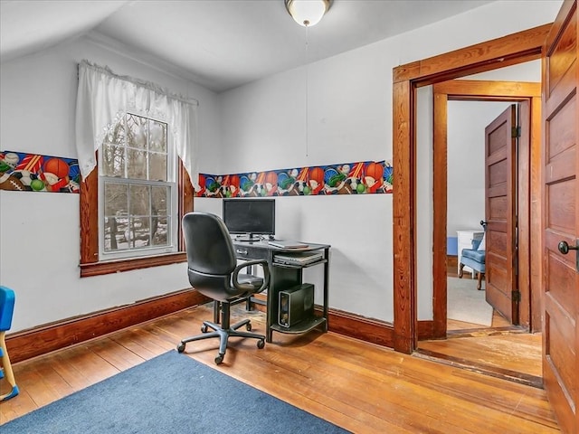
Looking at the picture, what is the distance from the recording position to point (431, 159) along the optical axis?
8.36 feet

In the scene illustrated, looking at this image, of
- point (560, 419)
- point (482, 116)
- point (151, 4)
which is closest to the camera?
point (560, 419)

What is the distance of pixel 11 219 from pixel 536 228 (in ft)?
13.5

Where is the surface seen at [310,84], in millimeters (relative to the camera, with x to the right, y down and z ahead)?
(201, -1254, 2881)

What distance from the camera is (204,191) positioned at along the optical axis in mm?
3471

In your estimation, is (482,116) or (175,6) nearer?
(175,6)

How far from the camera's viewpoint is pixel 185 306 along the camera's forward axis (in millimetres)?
3242

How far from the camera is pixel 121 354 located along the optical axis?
224cm

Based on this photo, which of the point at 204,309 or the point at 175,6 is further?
the point at 204,309

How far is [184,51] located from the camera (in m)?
2.67

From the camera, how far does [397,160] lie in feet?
7.75

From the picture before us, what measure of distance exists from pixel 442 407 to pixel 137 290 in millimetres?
2554

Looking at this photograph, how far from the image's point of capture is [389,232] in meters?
2.45

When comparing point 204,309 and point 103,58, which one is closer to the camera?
point 103,58

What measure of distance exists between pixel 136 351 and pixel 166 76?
2536mm

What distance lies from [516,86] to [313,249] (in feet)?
7.43

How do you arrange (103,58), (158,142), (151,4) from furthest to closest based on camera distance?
1. (158,142)
2. (103,58)
3. (151,4)

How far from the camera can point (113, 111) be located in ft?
8.48

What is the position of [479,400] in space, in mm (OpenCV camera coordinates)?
(1083, 1042, 1731)

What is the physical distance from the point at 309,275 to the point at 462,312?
67.9 inches

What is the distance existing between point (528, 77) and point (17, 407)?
4.33 m

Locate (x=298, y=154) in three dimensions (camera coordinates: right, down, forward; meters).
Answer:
(0.09, -0.61, 2.98)

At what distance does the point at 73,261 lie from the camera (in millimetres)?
2396
